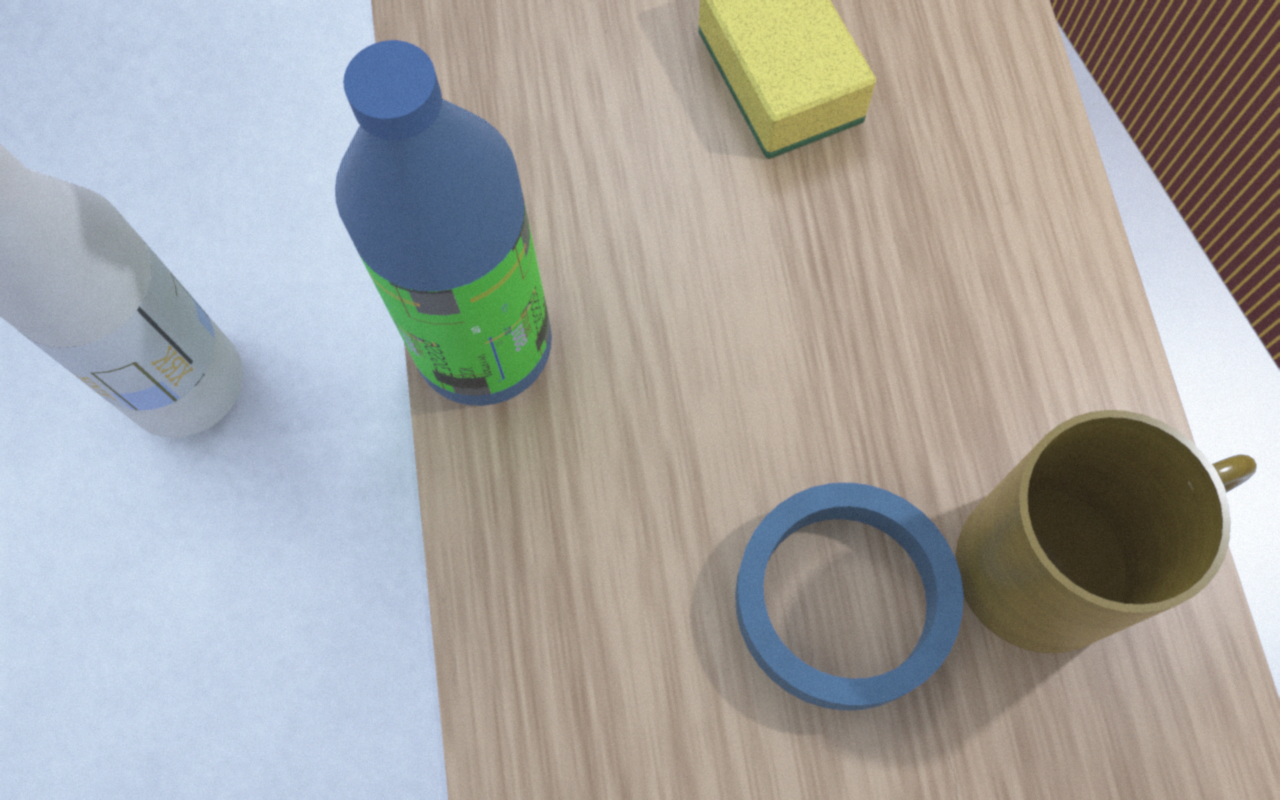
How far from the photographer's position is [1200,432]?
0.58m

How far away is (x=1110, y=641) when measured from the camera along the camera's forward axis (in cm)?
54.3

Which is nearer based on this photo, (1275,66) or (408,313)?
(408,313)

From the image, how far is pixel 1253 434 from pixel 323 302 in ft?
1.51

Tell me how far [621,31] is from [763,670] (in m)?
0.35

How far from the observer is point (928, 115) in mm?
638

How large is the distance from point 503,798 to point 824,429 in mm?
224

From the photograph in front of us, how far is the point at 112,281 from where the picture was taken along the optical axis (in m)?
0.46

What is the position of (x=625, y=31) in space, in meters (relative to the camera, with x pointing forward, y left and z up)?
(0.659, 0.008, 0.201)

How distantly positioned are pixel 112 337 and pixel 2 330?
16.6cm

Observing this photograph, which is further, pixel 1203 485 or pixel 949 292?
pixel 949 292

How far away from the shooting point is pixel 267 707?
54.1cm

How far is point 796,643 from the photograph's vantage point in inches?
21.45

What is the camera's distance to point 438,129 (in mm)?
411

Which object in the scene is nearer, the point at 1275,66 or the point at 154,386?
the point at 154,386

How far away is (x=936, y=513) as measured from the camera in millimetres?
564

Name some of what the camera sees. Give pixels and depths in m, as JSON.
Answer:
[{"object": "mug", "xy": [1099, 531], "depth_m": 0.556}]

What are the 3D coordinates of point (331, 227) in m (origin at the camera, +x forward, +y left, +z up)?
(0.623, 0.159, 0.089)
